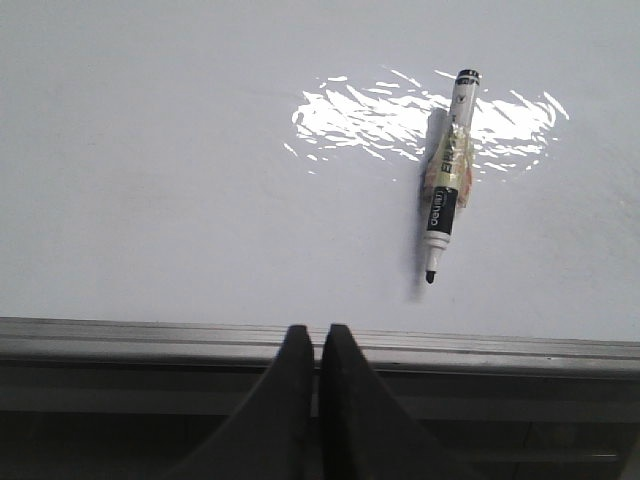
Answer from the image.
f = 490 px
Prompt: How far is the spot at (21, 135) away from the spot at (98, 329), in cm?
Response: 12.3 centimetres

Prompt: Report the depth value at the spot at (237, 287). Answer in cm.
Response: 28.2 centimetres

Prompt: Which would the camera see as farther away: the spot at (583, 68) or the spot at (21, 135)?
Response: the spot at (583, 68)

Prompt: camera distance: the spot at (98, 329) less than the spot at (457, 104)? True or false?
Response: true

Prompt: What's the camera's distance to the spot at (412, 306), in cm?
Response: 29.4 centimetres

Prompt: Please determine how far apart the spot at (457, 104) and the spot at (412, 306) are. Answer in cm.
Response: 12.7 centimetres

